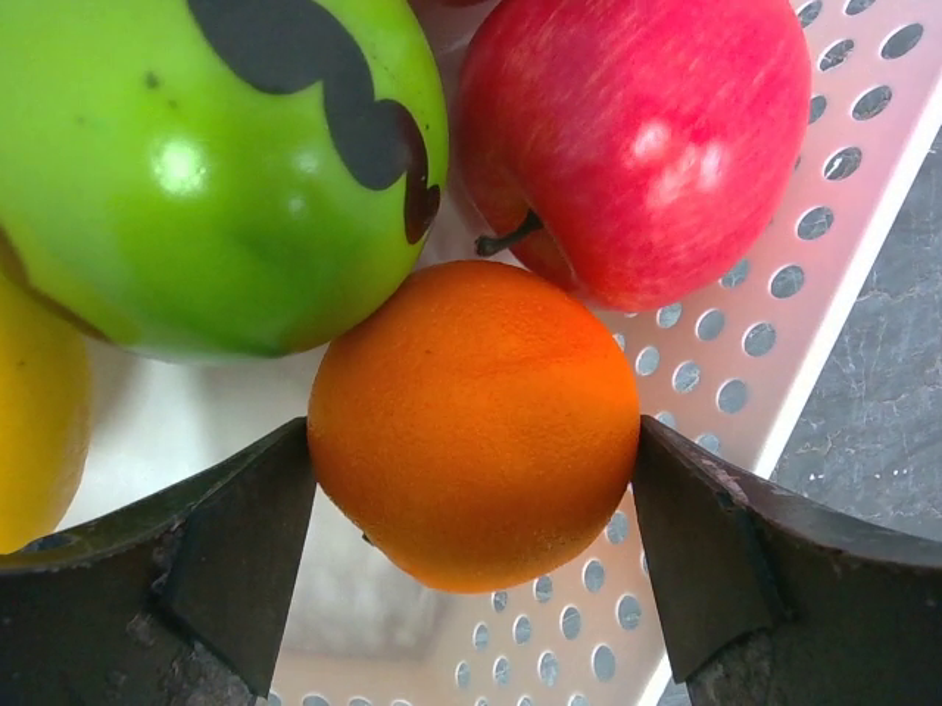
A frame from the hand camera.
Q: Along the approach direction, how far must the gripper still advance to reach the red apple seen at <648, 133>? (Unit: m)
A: 0.016m along the approach axis.
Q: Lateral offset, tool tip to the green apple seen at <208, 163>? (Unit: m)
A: 0.033m to the left, more or less.
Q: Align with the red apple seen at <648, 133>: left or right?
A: My answer: right.
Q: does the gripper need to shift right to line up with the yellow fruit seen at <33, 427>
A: No.
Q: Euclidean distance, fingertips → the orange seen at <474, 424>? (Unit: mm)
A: 41mm.
